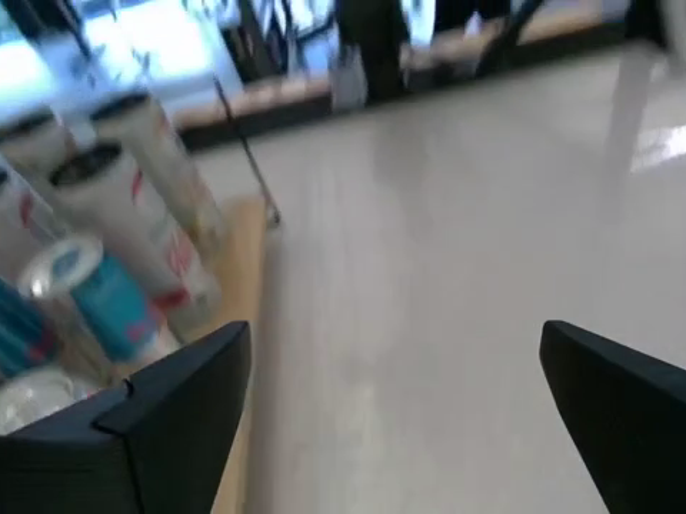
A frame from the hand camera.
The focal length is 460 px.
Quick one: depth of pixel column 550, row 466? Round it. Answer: About 31 cm.
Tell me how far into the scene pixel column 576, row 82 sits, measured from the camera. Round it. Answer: Pixel column 576, row 82 sits about 62 cm away.
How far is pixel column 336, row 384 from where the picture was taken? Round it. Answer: Approximately 39 cm.
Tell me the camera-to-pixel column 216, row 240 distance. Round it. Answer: About 47 cm from the camera.
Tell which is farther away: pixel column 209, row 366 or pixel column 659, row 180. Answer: Pixel column 659, row 180 is further.
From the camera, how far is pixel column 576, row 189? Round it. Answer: 48 cm.
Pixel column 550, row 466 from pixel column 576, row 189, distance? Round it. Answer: That's roughly 29 cm.
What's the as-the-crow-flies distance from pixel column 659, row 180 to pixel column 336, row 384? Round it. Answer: Close to 38 cm.
